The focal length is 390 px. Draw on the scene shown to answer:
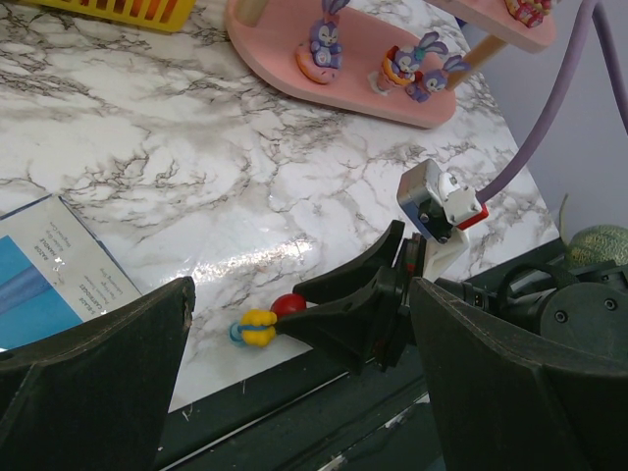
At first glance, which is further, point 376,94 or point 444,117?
point 444,117

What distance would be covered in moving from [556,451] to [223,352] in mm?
308

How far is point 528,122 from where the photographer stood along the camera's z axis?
0.79 m

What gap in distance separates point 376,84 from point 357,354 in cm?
38.1

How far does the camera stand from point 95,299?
10.76 inches

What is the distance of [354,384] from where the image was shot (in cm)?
39.8

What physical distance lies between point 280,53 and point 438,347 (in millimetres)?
434

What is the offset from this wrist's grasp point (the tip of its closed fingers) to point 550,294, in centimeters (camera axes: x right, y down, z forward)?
(13.3, 1.1, 5.7)

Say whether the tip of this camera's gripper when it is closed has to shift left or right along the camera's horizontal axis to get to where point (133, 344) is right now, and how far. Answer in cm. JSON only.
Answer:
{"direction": "left", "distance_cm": 4.3}

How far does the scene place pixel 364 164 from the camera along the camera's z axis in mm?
514

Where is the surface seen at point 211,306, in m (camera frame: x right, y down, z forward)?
(-0.095, 0.060, 0.346)

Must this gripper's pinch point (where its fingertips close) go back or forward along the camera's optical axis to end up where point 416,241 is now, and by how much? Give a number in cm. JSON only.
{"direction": "forward", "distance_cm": 13.7}

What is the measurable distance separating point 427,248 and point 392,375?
8.72 inches

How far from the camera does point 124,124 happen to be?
0.36m

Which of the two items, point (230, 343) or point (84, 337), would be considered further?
point (230, 343)

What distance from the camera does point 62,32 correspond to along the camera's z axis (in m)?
0.36

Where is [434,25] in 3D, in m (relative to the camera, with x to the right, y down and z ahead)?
(0.234, -0.428, 0.757)

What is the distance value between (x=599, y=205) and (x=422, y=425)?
0.58 m

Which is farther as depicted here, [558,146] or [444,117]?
[558,146]

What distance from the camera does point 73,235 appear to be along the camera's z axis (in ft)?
0.92

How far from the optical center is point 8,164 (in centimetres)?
30.0

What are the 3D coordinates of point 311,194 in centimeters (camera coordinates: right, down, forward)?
(-0.6, -5.3, 44.9)

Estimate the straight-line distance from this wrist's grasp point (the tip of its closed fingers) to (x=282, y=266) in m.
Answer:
0.25

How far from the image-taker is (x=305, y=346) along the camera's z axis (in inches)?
15.02

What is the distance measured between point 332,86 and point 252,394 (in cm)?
37.1

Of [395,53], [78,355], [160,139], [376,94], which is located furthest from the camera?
[376,94]

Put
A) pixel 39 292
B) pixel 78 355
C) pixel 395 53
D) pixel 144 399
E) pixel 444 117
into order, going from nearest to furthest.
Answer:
pixel 78 355 < pixel 144 399 < pixel 39 292 < pixel 395 53 < pixel 444 117
